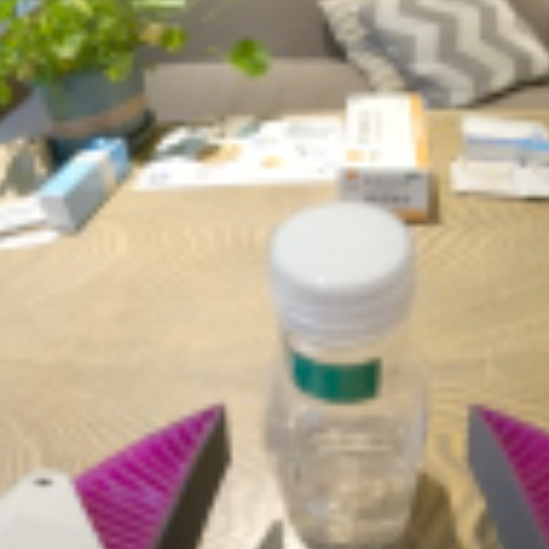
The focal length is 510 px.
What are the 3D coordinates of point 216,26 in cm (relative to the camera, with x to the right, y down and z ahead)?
(-19.5, -74.1, 139.5)

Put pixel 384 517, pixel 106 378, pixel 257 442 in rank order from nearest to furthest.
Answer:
pixel 384 517
pixel 257 442
pixel 106 378

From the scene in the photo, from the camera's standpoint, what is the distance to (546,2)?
1063mm

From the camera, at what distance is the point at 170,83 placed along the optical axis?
133.1 centimetres

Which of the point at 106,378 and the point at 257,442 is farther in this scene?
the point at 106,378

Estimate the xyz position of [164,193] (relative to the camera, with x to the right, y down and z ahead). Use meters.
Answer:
(-0.109, -0.077, 0.485)

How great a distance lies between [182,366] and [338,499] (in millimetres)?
161

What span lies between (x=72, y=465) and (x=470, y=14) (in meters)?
1.232

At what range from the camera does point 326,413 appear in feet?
0.516

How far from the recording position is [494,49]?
1045 millimetres

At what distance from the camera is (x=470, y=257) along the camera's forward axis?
363 mm

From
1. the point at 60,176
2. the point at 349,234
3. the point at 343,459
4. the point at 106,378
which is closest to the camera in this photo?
the point at 349,234

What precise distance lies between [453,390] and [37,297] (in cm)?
32.1

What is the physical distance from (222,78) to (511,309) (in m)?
1.181

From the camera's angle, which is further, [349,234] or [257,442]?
[257,442]

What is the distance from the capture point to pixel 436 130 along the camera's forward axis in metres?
0.535

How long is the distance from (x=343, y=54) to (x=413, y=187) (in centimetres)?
113.0

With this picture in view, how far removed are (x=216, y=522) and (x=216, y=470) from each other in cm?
11.1

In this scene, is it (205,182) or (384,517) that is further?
(205,182)

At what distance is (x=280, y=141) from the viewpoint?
542 mm

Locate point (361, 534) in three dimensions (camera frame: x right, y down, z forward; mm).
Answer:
(35, 119, 206)

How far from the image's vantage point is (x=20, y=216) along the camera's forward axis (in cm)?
47.4

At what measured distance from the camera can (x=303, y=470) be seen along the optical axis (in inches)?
6.82
